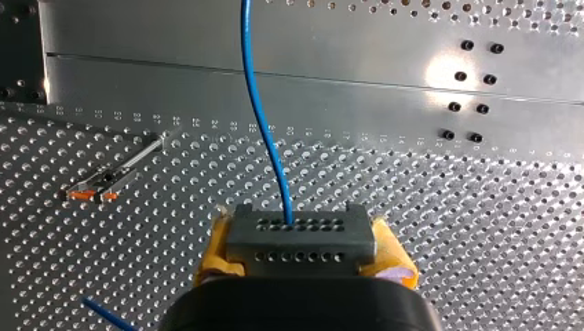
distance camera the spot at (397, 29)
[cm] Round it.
41 centimetres

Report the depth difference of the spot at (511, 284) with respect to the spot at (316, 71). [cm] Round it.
8 centimetres

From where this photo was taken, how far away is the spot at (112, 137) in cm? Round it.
44 centimetres

